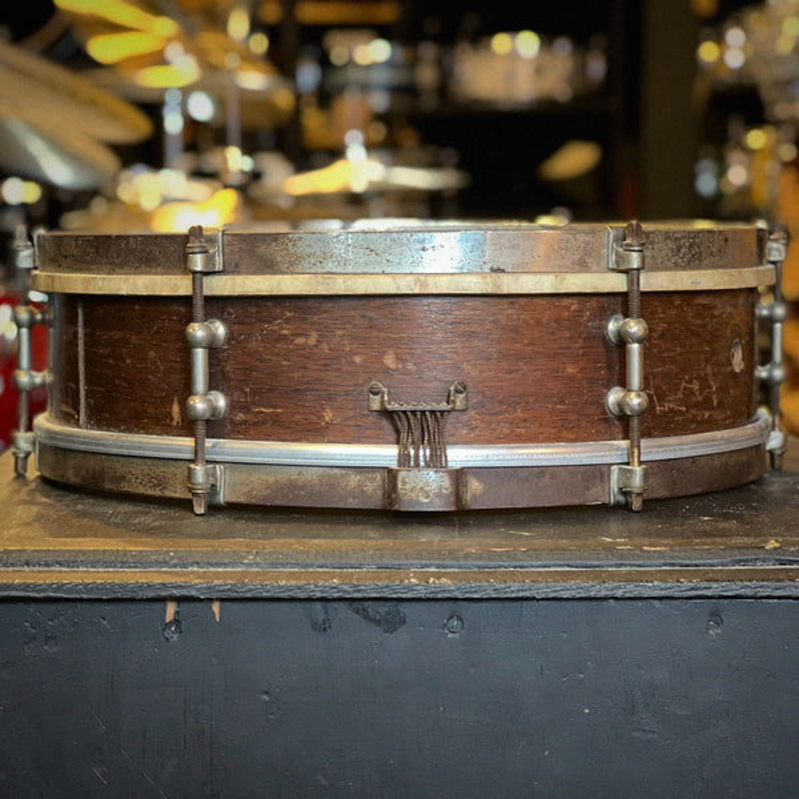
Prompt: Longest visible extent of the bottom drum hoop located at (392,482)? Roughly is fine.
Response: about 14 inches

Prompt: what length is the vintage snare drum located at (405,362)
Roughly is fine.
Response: about 14 inches

